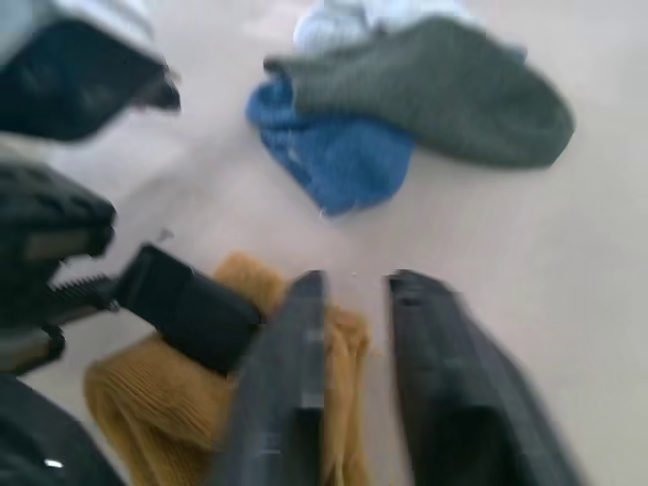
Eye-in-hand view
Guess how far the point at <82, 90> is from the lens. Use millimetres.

112 mm

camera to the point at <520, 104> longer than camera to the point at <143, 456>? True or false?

True

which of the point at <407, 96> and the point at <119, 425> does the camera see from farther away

The point at <407, 96>

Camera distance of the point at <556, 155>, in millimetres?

211 mm

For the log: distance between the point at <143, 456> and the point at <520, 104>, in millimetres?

239 mm

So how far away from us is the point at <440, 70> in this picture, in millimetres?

211 mm

